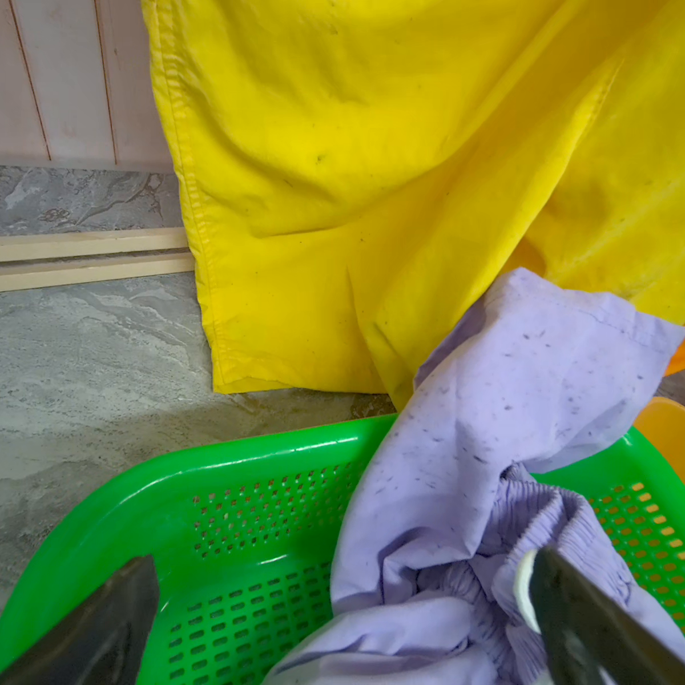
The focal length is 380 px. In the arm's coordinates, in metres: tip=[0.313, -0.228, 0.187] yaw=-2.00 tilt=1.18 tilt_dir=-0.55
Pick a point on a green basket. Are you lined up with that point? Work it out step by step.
Green basket: at (232, 510)
Going straight down, the gripper lands at: (257, 638)
Offset right in the image ≈ -0.027 m
Offset up in the image ≈ 0.046 m
Image right, in the arm's axes = (cos(yaw), sin(yaw)) = (cos(-2.00), sin(-2.00)) = (-0.416, -0.909)
Image up, in the arm's axes = (-sin(yaw), cos(yaw)) = (0.909, -0.416)
Move = offset right × image right + offset up × image up = -0.027 × (-0.416, -0.909) + 0.046 × (0.909, -0.416) = (0.053, 0.005) m
New position = tip + move = (0.313, -0.228) + (0.053, 0.005) = (0.366, -0.223) m
Length of the move = √(0.053² + 0.005²) = 0.053 m
Lined up (within 0.02 m)? 0.053 ≥ 0.02, so no
